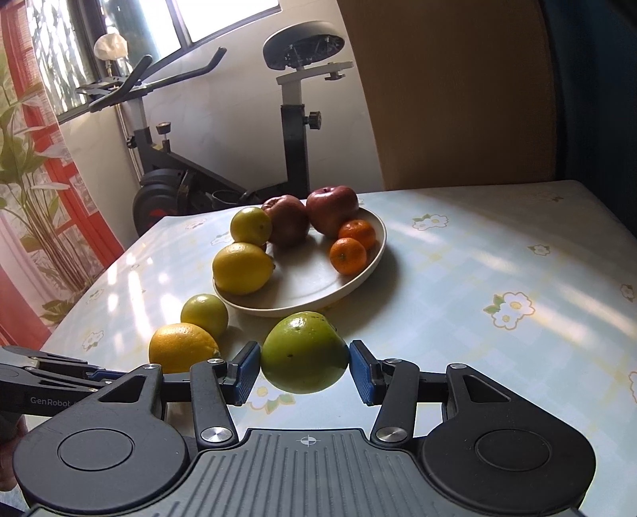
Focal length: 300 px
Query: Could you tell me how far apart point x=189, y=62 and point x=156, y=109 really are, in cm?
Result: 28.8 cm
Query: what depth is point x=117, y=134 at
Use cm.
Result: 109.1 cm
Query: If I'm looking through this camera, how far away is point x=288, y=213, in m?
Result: 0.339 m
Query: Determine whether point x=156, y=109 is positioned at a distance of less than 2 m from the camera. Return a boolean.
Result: true
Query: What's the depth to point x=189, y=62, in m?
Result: 0.881 m
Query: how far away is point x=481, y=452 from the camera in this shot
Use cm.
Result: 4.6 cm
